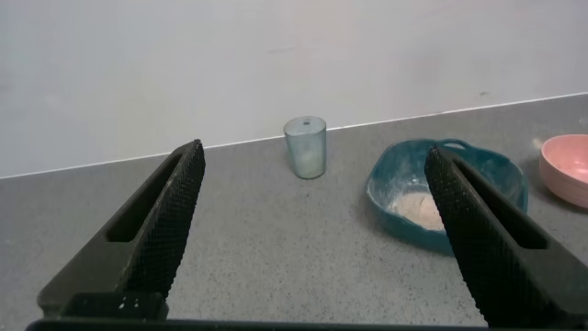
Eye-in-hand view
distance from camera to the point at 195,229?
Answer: 55.5 centimeters.
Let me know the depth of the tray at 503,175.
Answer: 46.1 centimeters.
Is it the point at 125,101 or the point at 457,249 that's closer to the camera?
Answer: The point at 457,249.
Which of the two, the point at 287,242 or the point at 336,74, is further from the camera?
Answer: The point at 336,74.
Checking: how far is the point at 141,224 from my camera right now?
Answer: 8.3 centimeters.
